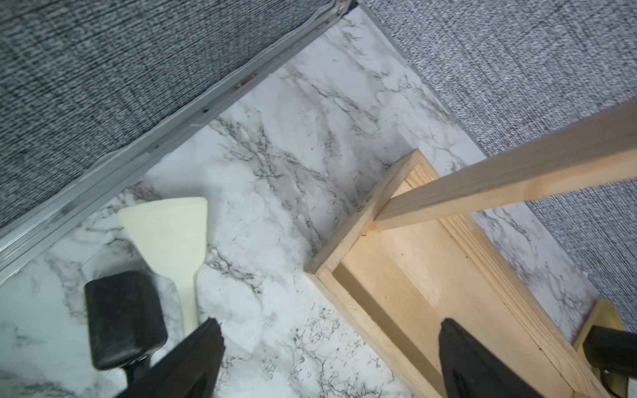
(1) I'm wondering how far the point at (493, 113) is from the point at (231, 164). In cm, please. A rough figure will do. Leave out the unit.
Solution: 50
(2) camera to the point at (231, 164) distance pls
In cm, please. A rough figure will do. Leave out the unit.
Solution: 28
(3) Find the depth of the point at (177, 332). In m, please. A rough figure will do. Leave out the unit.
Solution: 0.23
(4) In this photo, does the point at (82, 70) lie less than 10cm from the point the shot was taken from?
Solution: no
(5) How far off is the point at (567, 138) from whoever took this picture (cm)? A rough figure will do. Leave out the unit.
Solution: 13
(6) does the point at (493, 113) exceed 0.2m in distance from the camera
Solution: yes
